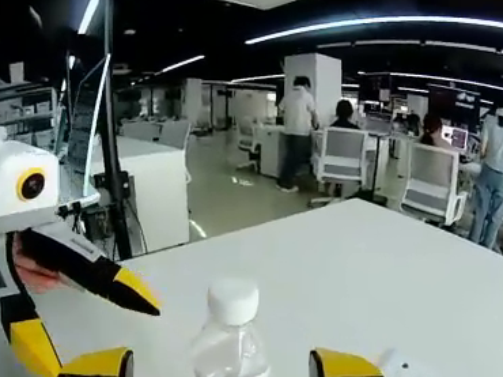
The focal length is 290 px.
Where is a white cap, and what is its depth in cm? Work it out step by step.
Pixel: (234, 297)
Endpoints: (208, 302), (257, 302)
Apparent span = 257 − 208 = 49 px
Actual span ≈ 3.0 cm
Distance from the camera = focal length × actual span / apparent span = 290 × 3.0 / 49 = 17.8 cm
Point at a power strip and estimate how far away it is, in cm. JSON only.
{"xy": [412, 372], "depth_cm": 26.2}
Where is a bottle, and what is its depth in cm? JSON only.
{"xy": [229, 354], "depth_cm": 17.5}
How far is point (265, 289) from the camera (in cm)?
46.2
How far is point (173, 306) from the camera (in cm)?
42.3
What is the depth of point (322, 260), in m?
0.541
